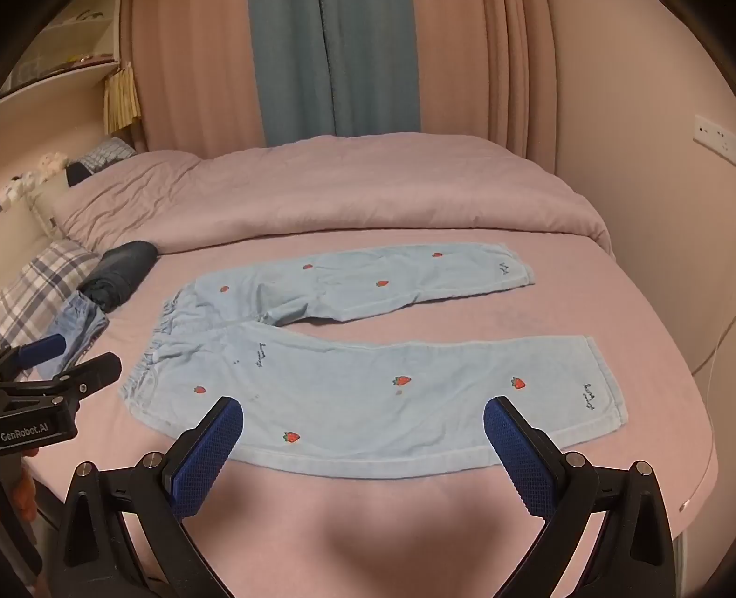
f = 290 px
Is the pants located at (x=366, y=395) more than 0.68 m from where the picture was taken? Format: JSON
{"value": false}

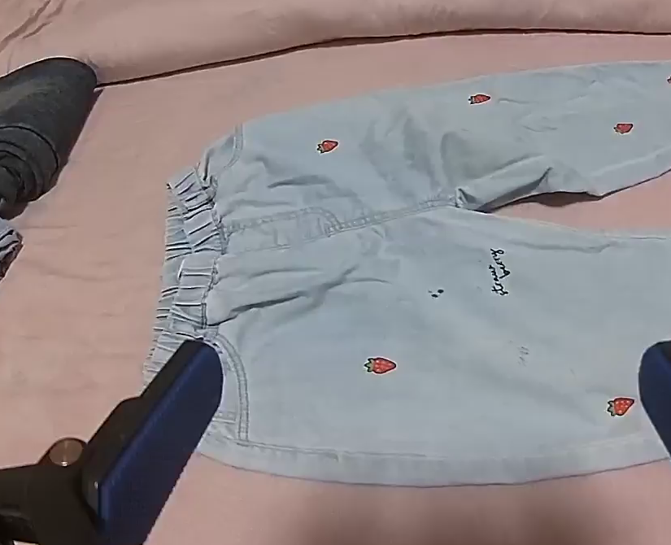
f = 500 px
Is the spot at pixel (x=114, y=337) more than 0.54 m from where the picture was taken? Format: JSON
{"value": false}

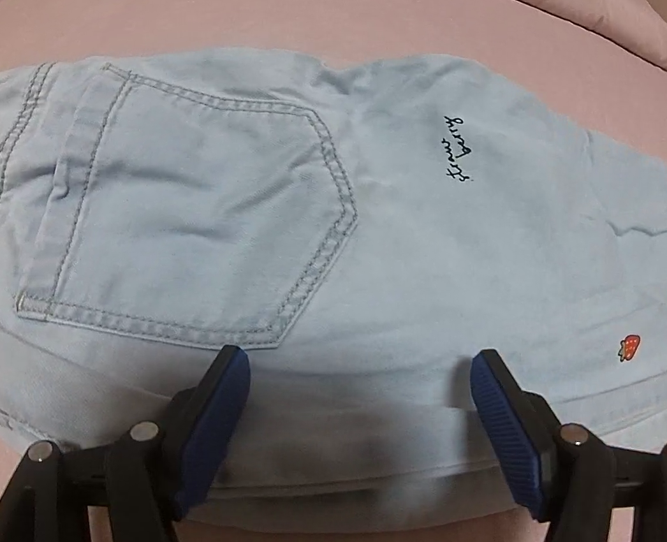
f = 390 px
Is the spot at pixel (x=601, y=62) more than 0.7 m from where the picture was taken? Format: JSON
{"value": false}

